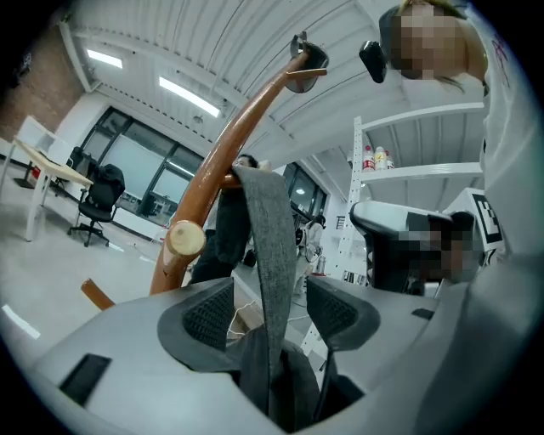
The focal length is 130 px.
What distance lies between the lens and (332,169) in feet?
15.173

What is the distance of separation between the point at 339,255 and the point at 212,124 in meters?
3.359

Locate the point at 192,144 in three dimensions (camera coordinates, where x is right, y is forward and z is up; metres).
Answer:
(-2.102, 2.816, 1.912)

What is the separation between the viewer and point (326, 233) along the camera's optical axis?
6031 mm

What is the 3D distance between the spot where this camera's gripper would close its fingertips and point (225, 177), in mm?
120

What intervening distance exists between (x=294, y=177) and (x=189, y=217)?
17.761ft

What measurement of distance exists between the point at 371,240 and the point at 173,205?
4.056 m

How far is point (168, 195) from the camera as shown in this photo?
2925 millimetres

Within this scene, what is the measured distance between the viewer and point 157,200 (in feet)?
9.064

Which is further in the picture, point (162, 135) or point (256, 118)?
point (162, 135)

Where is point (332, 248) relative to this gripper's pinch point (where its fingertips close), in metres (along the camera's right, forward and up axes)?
(3.094, 6.021, -1.563)

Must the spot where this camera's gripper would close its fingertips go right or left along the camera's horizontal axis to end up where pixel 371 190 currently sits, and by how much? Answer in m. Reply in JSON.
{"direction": "right", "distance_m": 0.544}

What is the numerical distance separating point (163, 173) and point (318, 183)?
5950mm

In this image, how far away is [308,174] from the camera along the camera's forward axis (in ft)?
18.201

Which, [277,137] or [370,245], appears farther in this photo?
[277,137]

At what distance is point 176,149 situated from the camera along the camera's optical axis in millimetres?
2835

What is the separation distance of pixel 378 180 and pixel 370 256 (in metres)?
0.561

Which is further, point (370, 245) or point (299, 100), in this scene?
point (299, 100)

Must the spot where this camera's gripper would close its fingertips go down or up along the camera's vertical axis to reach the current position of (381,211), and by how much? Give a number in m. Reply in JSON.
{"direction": "up", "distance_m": 0.058}

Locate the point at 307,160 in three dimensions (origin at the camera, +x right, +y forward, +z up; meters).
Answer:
(1.423, 4.869, 2.316)

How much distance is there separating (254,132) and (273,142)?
438mm

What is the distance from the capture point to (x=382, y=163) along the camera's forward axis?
1.622 feet

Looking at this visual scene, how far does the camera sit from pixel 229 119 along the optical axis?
84.18 inches

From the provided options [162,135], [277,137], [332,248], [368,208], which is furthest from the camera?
[332,248]

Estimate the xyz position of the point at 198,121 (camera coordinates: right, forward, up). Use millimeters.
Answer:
(-1316, 1799, 1705)

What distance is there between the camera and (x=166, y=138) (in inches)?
101.00

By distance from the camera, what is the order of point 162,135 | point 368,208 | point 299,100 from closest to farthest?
1. point 368,208
2. point 299,100
3. point 162,135
